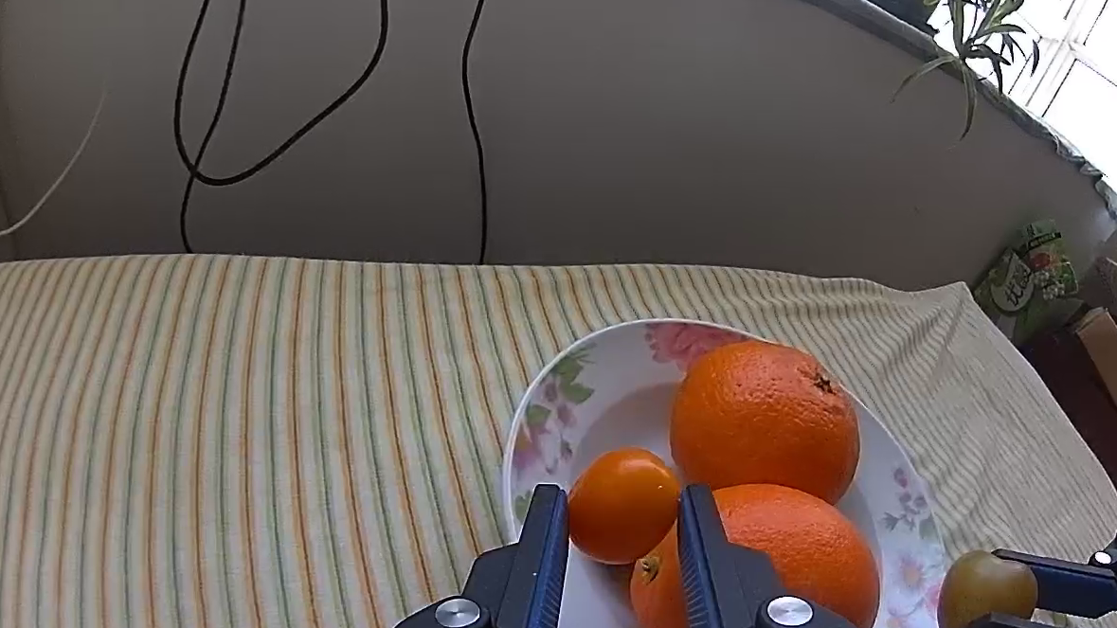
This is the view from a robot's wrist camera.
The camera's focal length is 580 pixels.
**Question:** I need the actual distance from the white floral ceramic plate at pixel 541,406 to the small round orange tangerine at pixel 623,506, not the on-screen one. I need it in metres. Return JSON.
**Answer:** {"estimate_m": 0.083}

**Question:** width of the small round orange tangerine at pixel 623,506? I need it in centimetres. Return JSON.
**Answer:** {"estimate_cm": 2.6}

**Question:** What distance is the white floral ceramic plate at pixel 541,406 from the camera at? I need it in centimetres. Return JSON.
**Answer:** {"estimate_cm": 19.1}

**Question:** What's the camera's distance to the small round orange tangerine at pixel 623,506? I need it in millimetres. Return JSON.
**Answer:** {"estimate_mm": 114}

